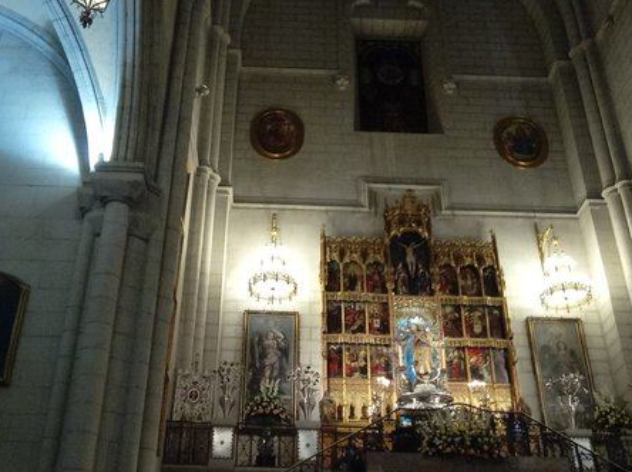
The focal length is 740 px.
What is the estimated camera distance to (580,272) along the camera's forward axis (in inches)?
663

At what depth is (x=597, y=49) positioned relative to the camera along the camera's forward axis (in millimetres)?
18961

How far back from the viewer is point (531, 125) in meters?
19.1

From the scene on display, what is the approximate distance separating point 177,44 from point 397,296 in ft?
23.5

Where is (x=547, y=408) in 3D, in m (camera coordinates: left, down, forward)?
(-4.71, 3.53, 15.09)

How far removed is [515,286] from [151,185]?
9510 millimetres

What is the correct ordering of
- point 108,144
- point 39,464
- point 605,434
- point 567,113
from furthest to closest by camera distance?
1. point 567,113
2. point 605,434
3. point 108,144
4. point 39,464

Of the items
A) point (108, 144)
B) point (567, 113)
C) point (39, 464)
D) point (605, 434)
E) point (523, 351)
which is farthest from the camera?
point (567, 113)

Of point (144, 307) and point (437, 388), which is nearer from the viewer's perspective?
point (144, 307)

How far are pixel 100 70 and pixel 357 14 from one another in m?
11.0

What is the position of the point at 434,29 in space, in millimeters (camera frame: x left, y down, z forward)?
(-3272, -5710, 20677)

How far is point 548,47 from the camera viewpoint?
20.2 m

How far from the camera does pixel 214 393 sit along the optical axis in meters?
13.8

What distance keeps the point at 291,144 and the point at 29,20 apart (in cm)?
762

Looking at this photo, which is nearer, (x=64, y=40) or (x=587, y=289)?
(x=64, y=40)

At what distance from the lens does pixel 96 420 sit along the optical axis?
8.49 meters

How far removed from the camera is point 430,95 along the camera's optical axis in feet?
65.3

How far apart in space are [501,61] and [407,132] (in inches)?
143

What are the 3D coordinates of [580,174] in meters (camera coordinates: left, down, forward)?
(-6.29, -1.47, 17.85)

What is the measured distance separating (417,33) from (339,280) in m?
8.59

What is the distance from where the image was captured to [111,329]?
9.20 metres

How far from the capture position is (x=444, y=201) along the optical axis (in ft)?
58.1

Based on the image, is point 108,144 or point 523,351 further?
point 523,351
